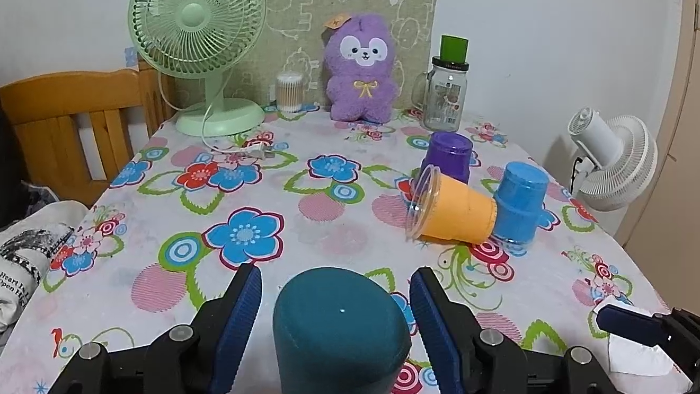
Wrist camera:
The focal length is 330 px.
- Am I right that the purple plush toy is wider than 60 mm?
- Yes.
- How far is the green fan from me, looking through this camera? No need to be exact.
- It's roughly 384 mm from the lens.
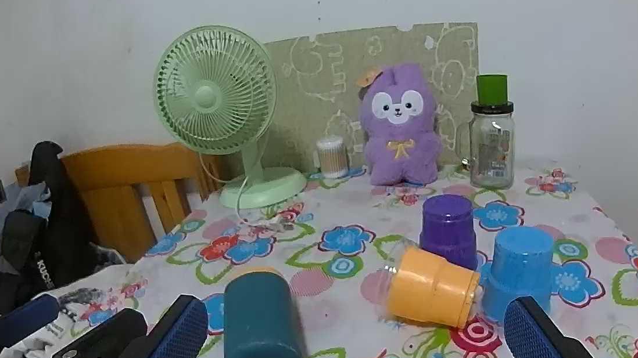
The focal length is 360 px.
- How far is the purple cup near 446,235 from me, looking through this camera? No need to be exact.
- It's roughly 350 mm from the lens.
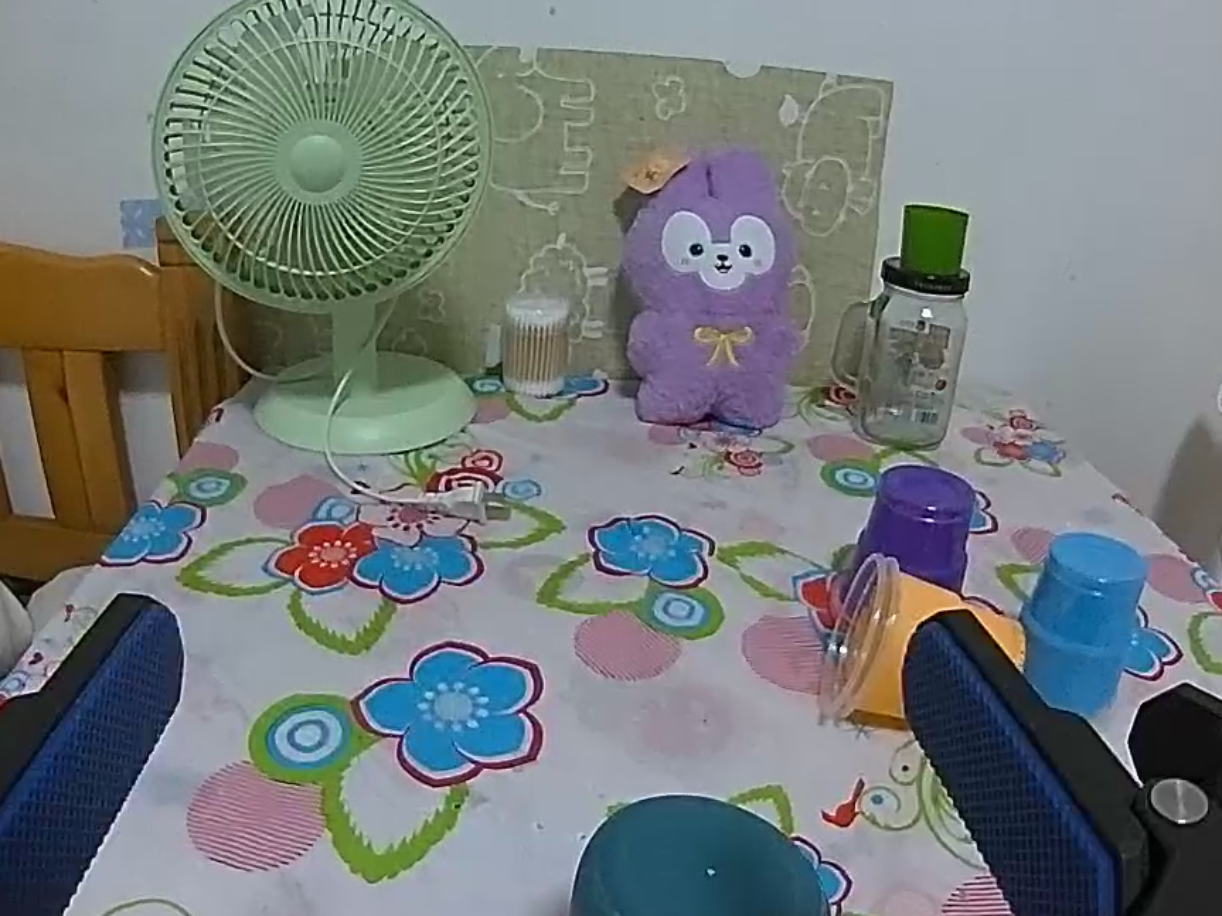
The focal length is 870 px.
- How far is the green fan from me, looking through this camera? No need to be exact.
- It's roughly 502 mm from the lens.
